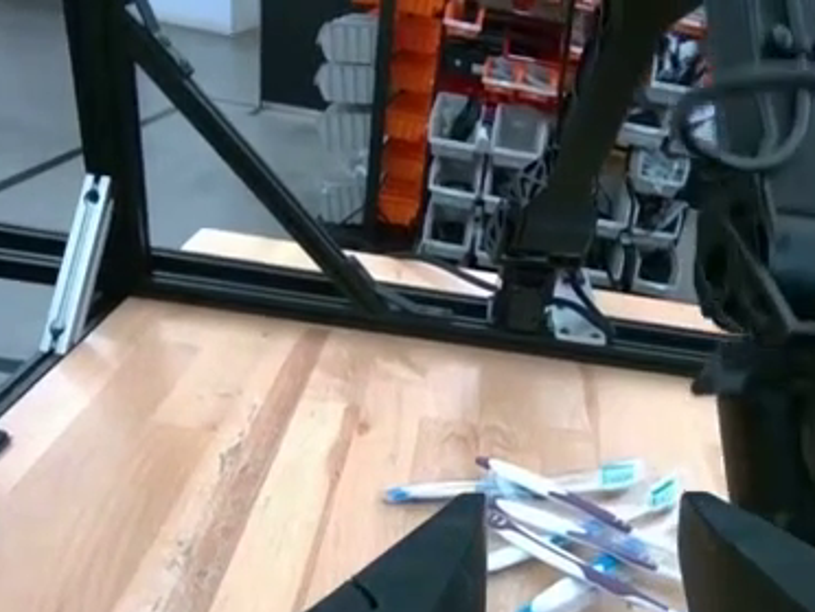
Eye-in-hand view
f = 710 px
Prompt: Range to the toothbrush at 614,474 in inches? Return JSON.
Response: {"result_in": 20.8}

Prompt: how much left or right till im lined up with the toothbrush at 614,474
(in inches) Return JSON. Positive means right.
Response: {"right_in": 2.5}

